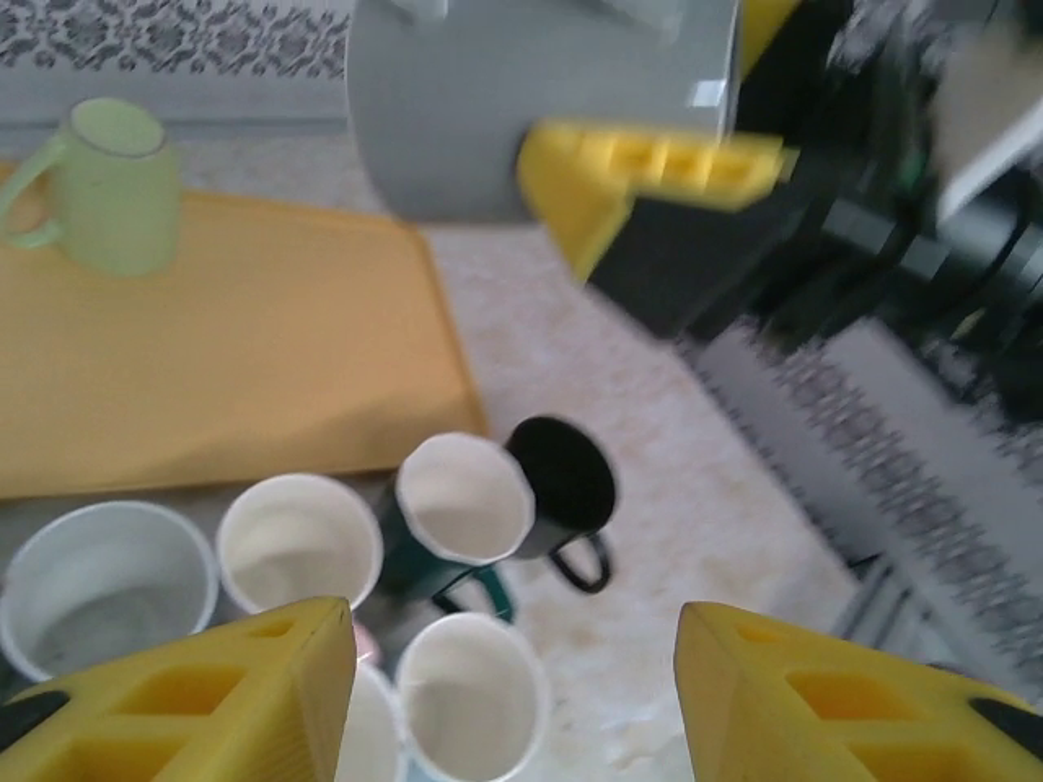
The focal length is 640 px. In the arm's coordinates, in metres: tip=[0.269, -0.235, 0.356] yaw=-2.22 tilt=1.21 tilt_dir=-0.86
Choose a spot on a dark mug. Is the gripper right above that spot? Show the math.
Dark mug: pixel (566, 468)
Going straight down, the gripper lands: below the image
Offset right in the image ≈ 0.185 m
Offset up in the image ≈ 0.233 m
Image right, in the arm's axes = (cos(yaw), sin(yaw)) = (cos(-2.22), sin(-2.22)) = (-0.605, -0.797)
Image up, in the arm's axes = (-sin(yaw), cos(yaw)) = (0.797, -0.605)
Move = offset right * image right + offset up * image up = 0.185 * (-0.605, -0.797) + 0.233 * (0.797, -0.605) = (0.074, -0.288) m
Target = tip + move = (0.269, -0.235) + (0.074, -0.288) = (0.343, -0.523) m
Length of the move = sqrt(0.074^2 + (-0.288)^2) = 0.297 m
Lined up (within 0.02 m)? 0.297 >= 0.02, so no
